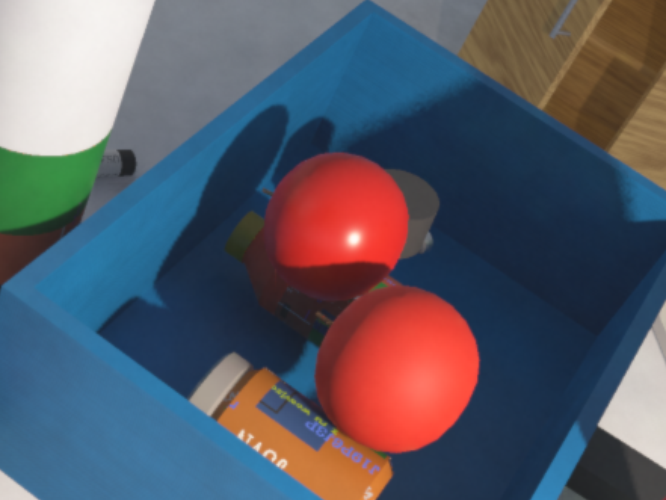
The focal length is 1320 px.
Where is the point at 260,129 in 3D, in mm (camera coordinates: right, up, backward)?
(-43, 72, -790)

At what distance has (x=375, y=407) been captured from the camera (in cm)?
62.7

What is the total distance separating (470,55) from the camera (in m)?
2.578

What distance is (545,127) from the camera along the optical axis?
850 mm

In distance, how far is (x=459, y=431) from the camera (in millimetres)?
800

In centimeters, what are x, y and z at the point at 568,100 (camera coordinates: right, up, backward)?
(50.8, 32.3, -291.0)

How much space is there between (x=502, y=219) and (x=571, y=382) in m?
0.121

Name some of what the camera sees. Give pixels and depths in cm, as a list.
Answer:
- block (619, 479): 79.6 cm
- bottle (24, 83): 57.6 cm

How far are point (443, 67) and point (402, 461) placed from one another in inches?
10.27

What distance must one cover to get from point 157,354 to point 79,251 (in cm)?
14.4

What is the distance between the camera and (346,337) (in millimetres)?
636

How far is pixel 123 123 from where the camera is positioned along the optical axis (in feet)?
2.909

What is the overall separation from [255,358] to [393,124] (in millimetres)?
212

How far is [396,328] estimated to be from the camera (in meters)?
0.629

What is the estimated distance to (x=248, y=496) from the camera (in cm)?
58.1
